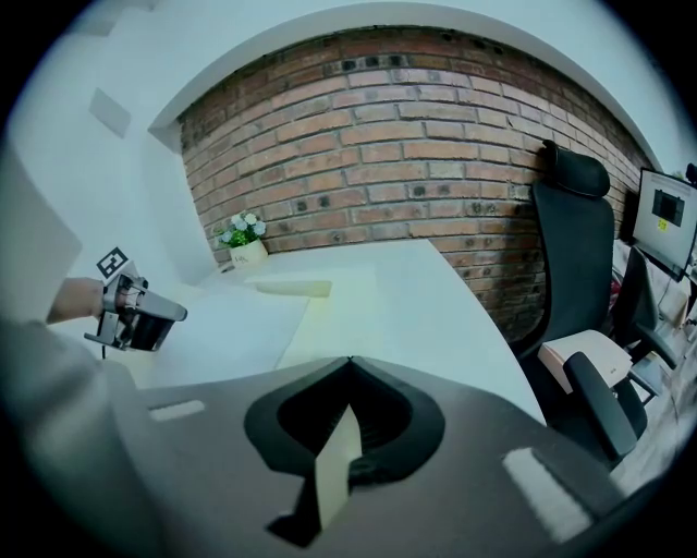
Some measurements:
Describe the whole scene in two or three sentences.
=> A white desk stands against a brick wall, with a small pot of pale flowers near its far corner and a pale, long object lying on top. On the left, an arm reaches in with a grey and black device that has a black-and-white square marker by it. On the right are a black office chair with a pale box-like object on its seat and a monitor, while a black gripper fills the bottom of the view.
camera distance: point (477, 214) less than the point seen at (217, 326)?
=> No
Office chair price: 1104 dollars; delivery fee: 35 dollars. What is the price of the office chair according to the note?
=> 1104 dollars
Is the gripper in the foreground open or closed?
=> Closed, or nearly so
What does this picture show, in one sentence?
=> A fisheye view over a white desk by a brick wall, with a gripper in the foreground and an office chair to the right.
